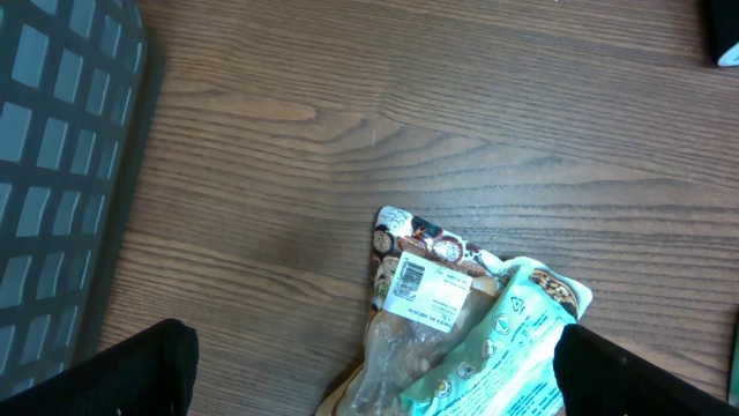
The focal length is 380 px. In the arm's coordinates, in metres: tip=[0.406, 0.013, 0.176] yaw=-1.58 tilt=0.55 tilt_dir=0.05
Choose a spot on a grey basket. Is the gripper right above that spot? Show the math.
Grey basket: at (73, 41)
Where the gripper would land: (379, 282)
Gap right in the image ≈ -0.155 m
Gap up in the image ≈ 0.127 m
Image right, in the arm's axes = (cos(yaw), sin(yaw)) = (cos(-1.58), sin(-1.58)) = (-0.009, -1.000)
Image up, in the arm's axes = (-sin(yaw), cos(yaw)) = (1.000, -0.009)
Move = gap right · image right + gap up · image up = -0.155 · (-0.009, -1.000) + 0.127 · (1.000, -0.009) = (0.128, 0.154) m
Target = tip + move = (0.406, 0.013) + (0.128, 0.154) = (0.534, 0.167) m
Distance to move = √(0.128² + 0.154²) = 0.200 m
Lined up (within 0.02 m)? 0.200 ≥ 0.02, so no
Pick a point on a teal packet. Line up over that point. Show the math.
Teal packet: at (491, 379)
Where the gripper would land: (379, 282)
Gap right in the image ≈ 0.067 m
Gap up in the image ≈ -0.054 m
Image right, in the arm's axes = (cos(yaw), sin(yaw)) = (cos(-1.58), sin(-1.58)) = (-0.009, -1.000)
Image up, in the arm's axes = (-sin(yaw), cos(yaw)) = (1.000, -0.009)
Move = gap right · image right + gap up · image up = 0.067 · (-0.009, -1.000) + (-0.054) · (1.000, -0.009) = (-0.055, -0.067) m
Target = tip + move = (0.406, 0.013) + (-0.055, -0.067) = (0.351, -0.054) m
Distance to move = √((-0.055)² + (-0.067)²) = 0.087 m
Lined up to begin with (within 0.02 m)? 0.087 ≥ 0.02, so no
